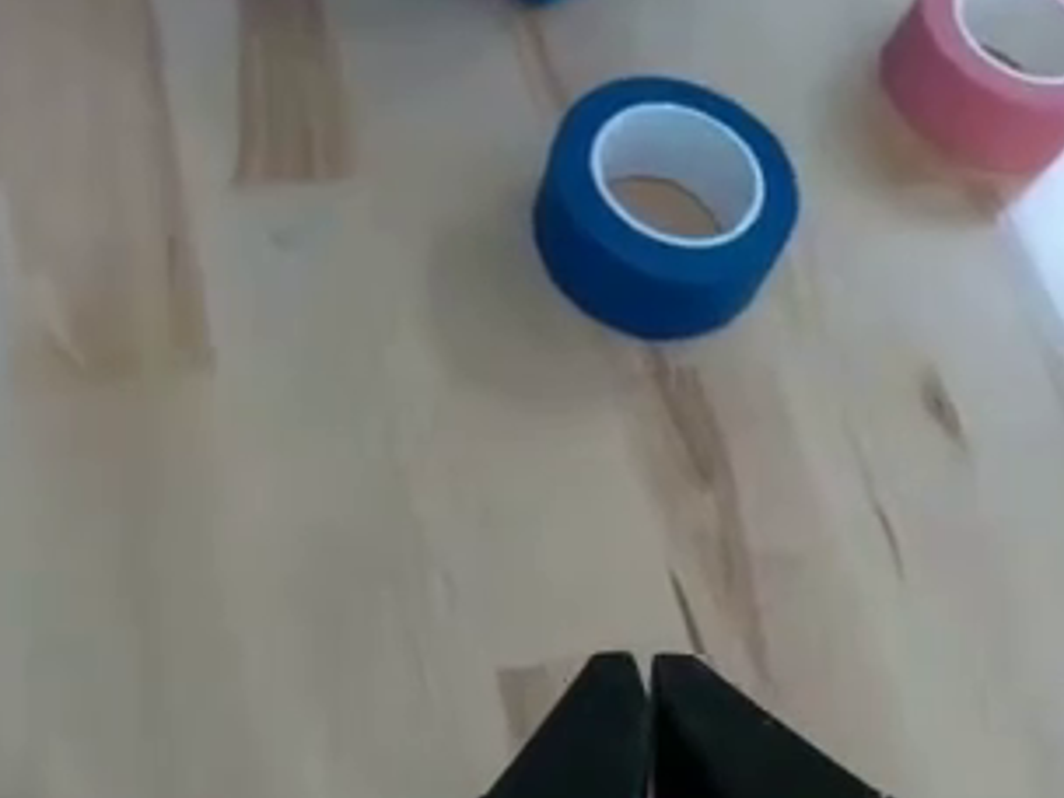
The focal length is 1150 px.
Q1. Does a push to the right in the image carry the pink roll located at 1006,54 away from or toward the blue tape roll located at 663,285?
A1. away from

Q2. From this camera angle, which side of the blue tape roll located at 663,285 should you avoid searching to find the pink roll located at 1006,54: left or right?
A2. left

